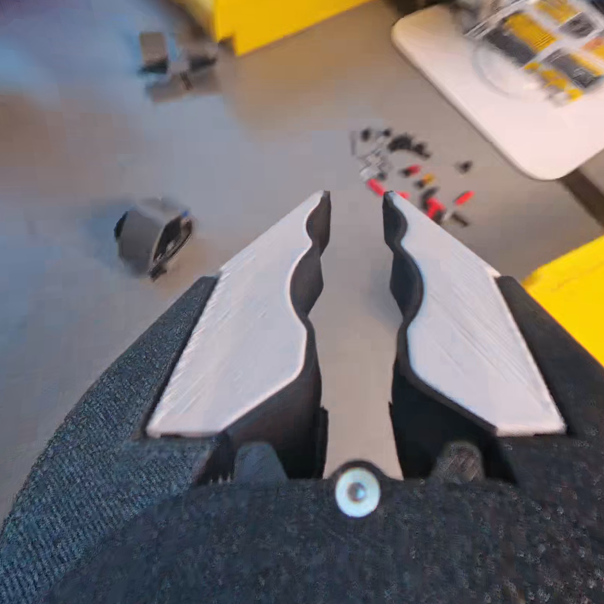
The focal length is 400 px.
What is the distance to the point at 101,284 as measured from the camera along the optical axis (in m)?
0.283

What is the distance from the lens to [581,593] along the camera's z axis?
45mm

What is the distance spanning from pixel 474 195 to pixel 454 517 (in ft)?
0.971

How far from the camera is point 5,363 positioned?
10.65 inches

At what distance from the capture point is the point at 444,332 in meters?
0.078

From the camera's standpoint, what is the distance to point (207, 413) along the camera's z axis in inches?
2.84

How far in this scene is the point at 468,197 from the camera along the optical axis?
0.292 meters

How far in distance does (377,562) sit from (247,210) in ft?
0.884

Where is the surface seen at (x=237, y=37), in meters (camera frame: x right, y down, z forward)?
(-0.055, -0.231, 0.321)

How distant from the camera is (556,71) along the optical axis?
31.8 centimetres

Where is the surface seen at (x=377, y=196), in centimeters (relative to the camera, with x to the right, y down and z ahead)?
(6.1, -8.6, 29.8)

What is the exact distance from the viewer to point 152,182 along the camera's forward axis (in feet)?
0.998

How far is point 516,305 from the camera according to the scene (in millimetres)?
82

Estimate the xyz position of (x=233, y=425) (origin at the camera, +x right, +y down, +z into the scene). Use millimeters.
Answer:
(-10, 18, 70)
